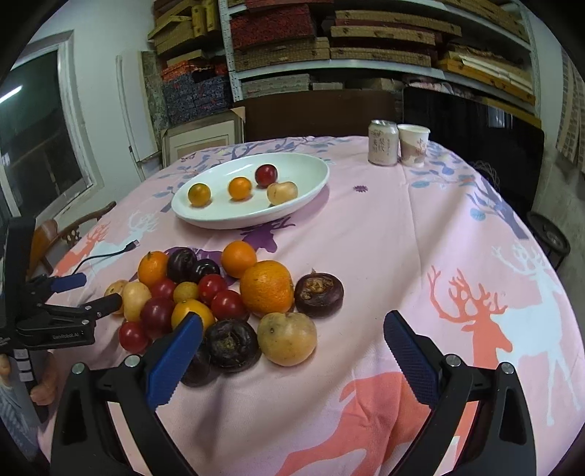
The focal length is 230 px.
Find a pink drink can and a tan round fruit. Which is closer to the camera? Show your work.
Pink drink can: at (382, 143), depth ≈ 38.7 cm
Tan round fruit: at (287, 339), depth ≈ 13.5 cm
Depths: 13.5 < 38.7
Closer: tan round fruit
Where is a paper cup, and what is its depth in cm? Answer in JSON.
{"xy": [413, 145], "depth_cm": 37.7}
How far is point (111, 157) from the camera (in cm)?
94.6
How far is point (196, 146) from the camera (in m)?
1.214
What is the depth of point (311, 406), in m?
0.118
